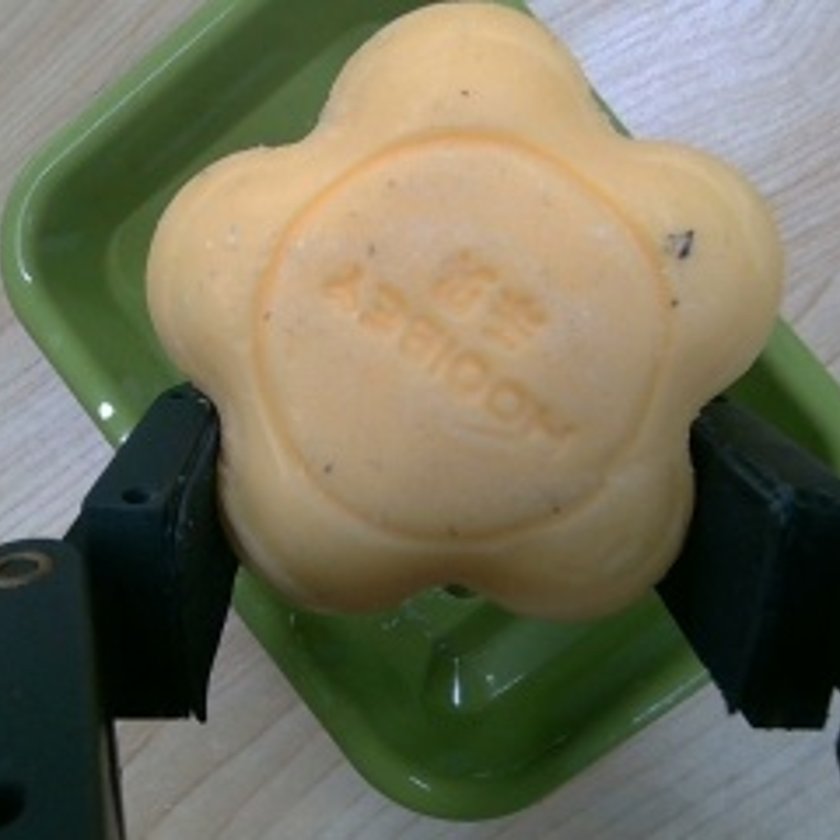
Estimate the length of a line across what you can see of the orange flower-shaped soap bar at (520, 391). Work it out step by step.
True size ~ 6.2 cm
Edge pixels: (217, 161), (688, 519)
Size in the image = sqrt((688 - 217)**2 + (519 - 161)**2) = 592 px
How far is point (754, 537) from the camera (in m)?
0.073
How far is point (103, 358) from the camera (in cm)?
11.1
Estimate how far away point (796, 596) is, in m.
0.072
